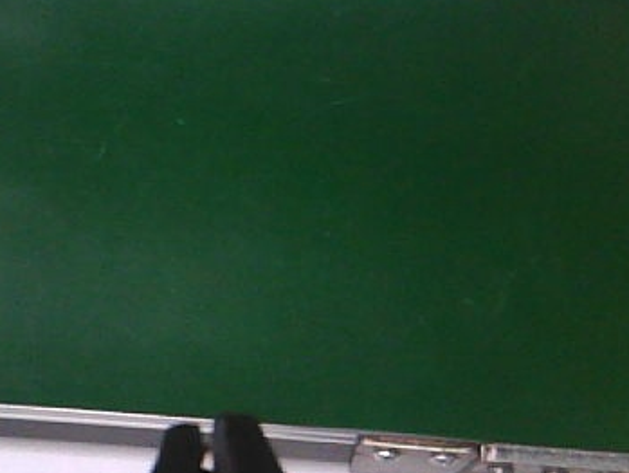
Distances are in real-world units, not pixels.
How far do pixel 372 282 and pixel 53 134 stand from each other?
0.113m

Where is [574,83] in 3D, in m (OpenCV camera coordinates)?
(0.080, -0.047, 0.291)

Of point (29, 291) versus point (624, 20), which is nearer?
point (29, 291)

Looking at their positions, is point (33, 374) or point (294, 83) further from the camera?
point (294, 83)

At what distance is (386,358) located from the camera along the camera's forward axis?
0.258 metres

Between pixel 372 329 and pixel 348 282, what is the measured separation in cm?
1.6

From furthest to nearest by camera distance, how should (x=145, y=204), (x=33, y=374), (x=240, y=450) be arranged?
1. (x=145, y=204)
2. (x=33, y=374)
3. (x=240, y=450)

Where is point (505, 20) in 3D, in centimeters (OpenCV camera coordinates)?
(6.1, -6.9, 29.8)

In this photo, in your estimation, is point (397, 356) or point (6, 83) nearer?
point (397, 356)

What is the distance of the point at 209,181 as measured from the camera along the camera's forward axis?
27.6cm

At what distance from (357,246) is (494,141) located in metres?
0.055

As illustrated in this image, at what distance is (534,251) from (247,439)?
7.12 inches

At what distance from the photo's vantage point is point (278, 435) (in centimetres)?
25.0

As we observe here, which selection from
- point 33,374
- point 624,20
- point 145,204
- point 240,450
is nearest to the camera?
point 240,450

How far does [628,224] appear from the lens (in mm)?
275

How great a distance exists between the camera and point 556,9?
29.9 cm

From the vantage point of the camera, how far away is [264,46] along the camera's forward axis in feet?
0.962

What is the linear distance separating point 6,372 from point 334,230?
4.20 inches

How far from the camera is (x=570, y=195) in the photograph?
278mm

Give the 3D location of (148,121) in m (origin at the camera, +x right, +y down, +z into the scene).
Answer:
(-0.053, -0.037, 0.283)

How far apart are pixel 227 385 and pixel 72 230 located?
69 millimetres

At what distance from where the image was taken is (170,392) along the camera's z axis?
9.94 inches

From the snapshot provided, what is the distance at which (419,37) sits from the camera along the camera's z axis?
0.970 feet
